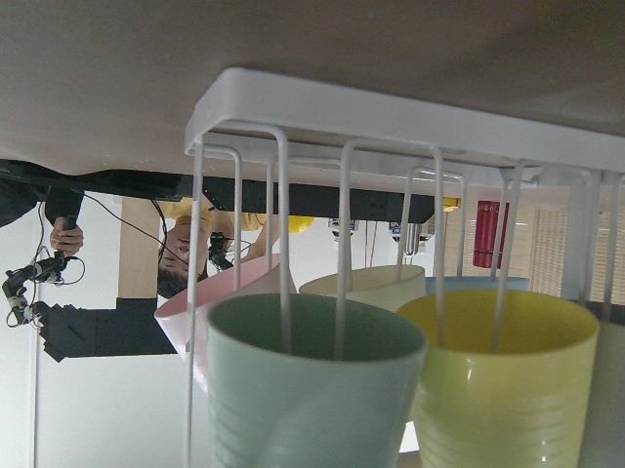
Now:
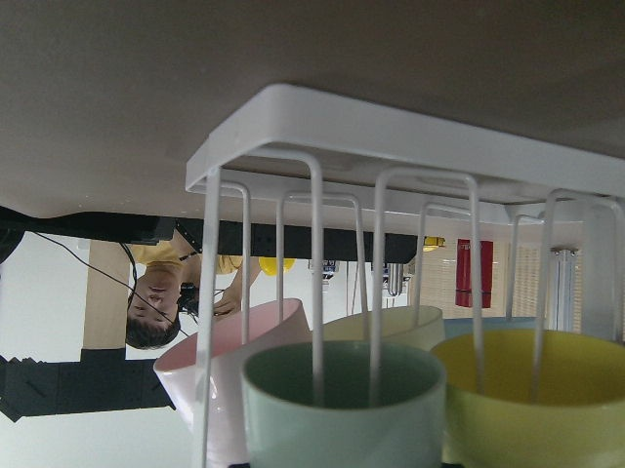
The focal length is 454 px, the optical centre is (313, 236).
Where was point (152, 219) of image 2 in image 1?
[175, 177]
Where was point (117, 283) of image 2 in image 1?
[148, 236]
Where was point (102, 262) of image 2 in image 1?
[133, 217]
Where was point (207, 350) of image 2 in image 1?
[192, 299]
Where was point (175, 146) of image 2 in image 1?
[169, 115]
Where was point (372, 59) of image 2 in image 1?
[303, 50]
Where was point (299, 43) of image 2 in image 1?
[236, 38]
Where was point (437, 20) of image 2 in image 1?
[340, 23]
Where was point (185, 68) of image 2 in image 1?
[152, 56]
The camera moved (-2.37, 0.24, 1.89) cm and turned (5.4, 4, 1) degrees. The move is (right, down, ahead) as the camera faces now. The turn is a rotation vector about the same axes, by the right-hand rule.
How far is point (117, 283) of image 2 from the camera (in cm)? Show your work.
Same point in image 1: (148, 236)
Lens distortion: small
With the camera's turn undone = (148, 236) rotated by (-5.4, -4, -1) degrees = (111, 283)
Parallax in x = 111 - 117 = -6 px, too small to triangulate
Depth by eye ~ 111.0 cm
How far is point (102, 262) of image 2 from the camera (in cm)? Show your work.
Same point in image 1: (133, 217)
Lens distortion: small
With the camera's turn undone = (133, 217) rotated by (-5.4, -4, -1) degrees = (95, 263)
Parallax in x = 95 - 102 = -7 px, too small to triangulate
Depth by eye ~ 109.8 cm
